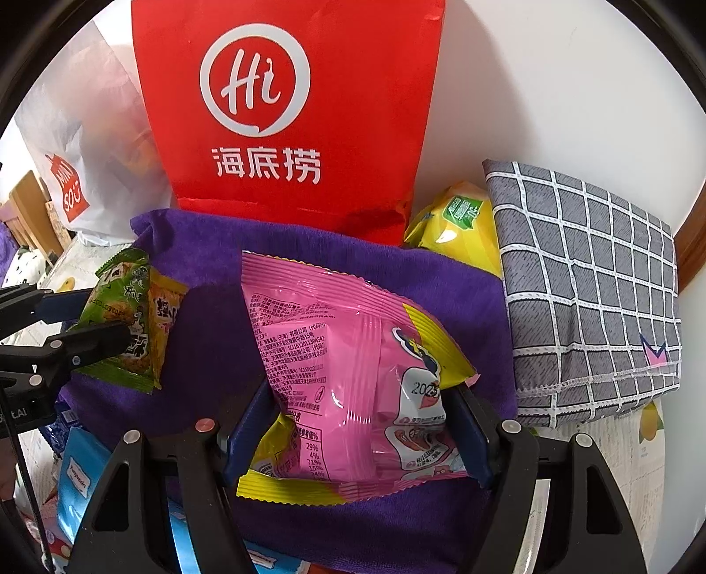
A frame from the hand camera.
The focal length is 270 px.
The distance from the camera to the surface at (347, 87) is 0.120 metres.
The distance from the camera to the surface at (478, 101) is 0.188 metres.
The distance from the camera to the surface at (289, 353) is 0.090 metres.
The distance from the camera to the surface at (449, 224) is 0.208 metres.
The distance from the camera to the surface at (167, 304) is 0.169 metres.
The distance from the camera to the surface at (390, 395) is 0.079 metres.
